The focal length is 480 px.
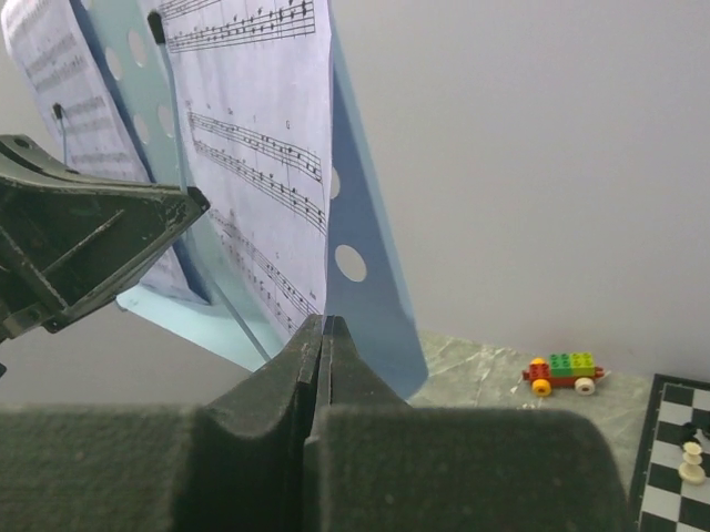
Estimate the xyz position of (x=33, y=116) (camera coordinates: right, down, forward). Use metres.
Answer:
(-0.490, -0.227, 0.713)

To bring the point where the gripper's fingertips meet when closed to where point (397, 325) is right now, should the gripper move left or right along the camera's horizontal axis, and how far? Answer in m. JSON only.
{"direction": "right", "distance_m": 0.030}

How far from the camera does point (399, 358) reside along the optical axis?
23.5 cm

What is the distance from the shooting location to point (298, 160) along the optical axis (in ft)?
0.56

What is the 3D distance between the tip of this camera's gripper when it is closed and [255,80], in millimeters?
100

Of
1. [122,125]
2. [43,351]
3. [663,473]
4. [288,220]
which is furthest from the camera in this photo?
[43,351]

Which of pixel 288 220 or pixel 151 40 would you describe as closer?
pixel 288 220

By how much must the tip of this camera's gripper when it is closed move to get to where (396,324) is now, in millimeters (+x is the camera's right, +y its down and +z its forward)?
(29, 9, 78)

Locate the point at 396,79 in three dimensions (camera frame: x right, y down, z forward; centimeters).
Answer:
(6.3, -28.4, 73.2)

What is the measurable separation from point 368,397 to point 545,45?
626 millimetres

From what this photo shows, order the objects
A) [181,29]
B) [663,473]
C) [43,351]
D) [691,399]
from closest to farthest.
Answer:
[181,29] → [663,473] → [691,399] → [43,351]

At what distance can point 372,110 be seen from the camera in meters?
0.79

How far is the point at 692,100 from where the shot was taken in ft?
1.74

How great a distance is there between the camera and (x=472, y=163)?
0.73 m

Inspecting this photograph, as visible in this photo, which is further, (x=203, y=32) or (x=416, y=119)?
(x=416, y=119)

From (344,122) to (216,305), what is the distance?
218mm

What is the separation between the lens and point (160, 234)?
224 millimetres

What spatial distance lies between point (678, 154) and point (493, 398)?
17.78 inches

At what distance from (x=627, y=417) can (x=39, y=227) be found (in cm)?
76.9

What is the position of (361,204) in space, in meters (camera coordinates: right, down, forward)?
(0.002, -0.026, 0.206)

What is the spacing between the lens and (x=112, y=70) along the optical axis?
30.4 centimetres

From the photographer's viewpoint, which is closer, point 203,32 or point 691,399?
point 203,32

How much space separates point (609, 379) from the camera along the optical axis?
0.77m

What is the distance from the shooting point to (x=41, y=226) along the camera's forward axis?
22.8 cm

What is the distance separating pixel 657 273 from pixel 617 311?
92 mm

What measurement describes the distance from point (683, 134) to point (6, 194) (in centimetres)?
64.6

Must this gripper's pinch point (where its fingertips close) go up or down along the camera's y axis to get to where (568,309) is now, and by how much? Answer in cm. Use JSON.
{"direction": "down", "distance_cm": 5.2}
